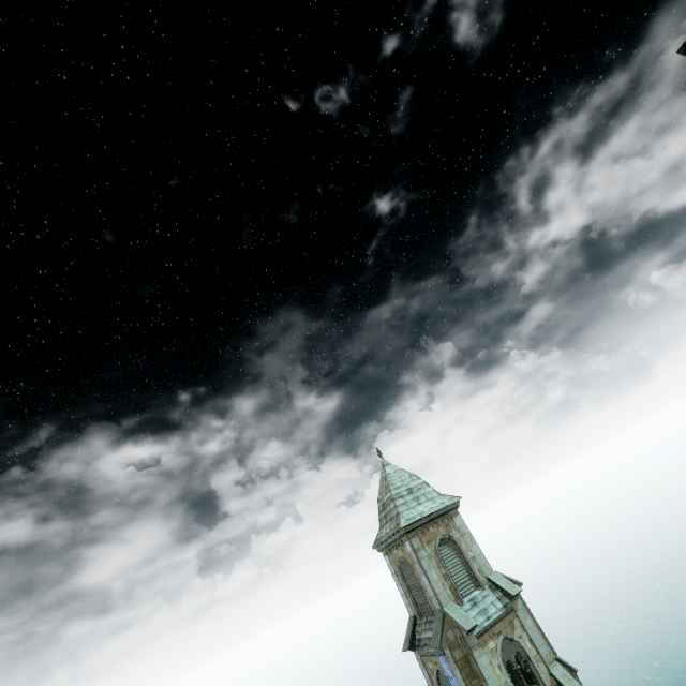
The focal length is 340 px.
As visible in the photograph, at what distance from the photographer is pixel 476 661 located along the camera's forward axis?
758 inches

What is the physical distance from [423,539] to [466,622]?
15.9 ft

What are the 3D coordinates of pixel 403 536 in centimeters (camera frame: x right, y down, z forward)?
(423, 1350, 2394)

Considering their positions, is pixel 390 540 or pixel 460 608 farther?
pixel 390 540

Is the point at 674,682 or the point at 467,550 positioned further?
the point at 674,682

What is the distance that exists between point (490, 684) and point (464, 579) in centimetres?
503

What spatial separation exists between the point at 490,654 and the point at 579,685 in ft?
16.3

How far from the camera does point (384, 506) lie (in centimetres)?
2733

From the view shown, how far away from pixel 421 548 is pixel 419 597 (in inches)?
137

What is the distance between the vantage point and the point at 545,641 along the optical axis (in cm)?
2161

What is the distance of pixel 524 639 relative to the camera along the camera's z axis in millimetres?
20734

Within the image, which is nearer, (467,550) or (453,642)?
(453,642)

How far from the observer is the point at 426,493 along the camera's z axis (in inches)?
1050

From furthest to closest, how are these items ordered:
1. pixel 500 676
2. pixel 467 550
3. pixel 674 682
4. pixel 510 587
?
pixel 674 682 → pixel 467 550 → pixel 510 587 → pixel 500 676

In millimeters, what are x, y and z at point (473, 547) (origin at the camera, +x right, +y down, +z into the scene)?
(9243, 14492, 24344)

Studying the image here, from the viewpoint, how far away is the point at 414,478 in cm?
2769

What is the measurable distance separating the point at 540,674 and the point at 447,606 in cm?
579

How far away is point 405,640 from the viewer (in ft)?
77.3

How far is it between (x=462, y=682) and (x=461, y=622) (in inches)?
113

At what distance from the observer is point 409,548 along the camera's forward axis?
2352cm

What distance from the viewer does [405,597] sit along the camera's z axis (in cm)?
2494

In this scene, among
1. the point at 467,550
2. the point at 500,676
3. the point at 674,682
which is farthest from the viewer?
the point at 674,682

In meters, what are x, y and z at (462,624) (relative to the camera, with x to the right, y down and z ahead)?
(6.97, 16.42, 20.02)
